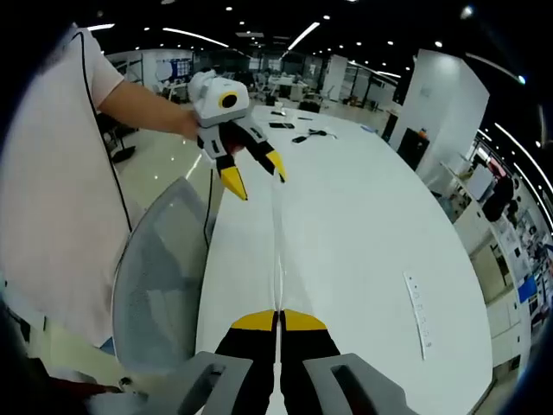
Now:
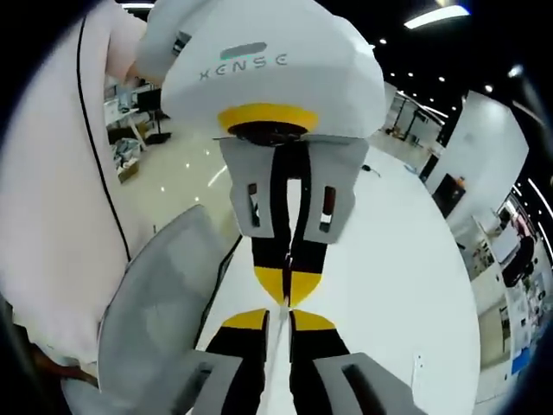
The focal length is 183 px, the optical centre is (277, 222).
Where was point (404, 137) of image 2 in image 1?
[362, 104]
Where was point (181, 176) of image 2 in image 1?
[153, 184]
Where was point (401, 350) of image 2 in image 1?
[389, 274]
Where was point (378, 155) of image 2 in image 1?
[335, 121]
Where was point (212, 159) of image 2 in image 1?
[180, 161]
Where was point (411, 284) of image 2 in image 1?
[382, 218]
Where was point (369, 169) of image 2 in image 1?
[325, 134]
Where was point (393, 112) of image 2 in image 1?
[347, 83]
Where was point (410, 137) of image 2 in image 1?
[369, 103]
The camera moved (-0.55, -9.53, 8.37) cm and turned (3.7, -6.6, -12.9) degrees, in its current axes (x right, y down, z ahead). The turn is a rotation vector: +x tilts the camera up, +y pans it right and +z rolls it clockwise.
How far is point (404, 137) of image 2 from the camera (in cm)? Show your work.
Match in image 1: (362, 104)
Lens distortion: too large to triangulate
Depth ≈ 454.1 cm
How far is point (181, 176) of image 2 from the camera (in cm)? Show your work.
Match in image 1: (153, 184)
Lens distortion: too large to triangulate
Depth ≈ 199.7 cm
